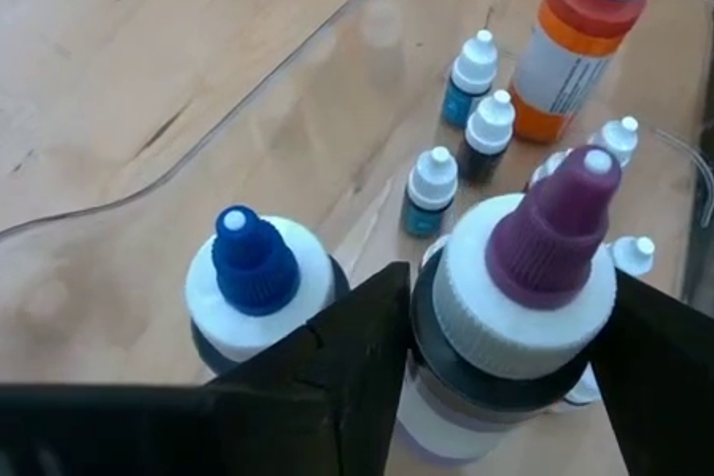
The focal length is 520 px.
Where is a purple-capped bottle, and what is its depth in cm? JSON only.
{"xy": [531, 247], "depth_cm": 6.9}
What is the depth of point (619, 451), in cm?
7.6
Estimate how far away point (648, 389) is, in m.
0.068
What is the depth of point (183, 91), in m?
0.222
